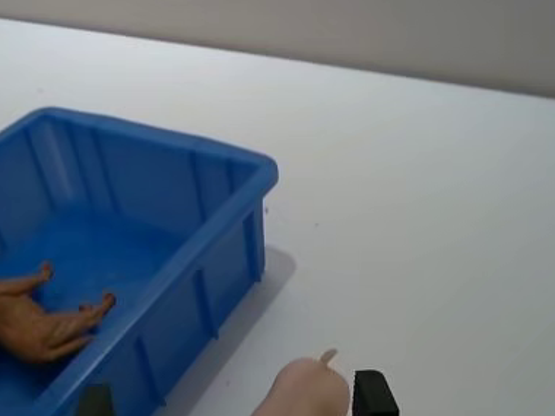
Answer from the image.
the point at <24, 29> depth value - 68.5 centimetres.
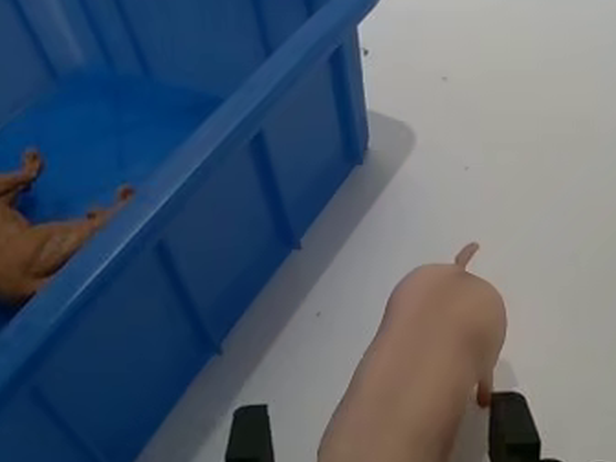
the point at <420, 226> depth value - 25.7 centimetres.
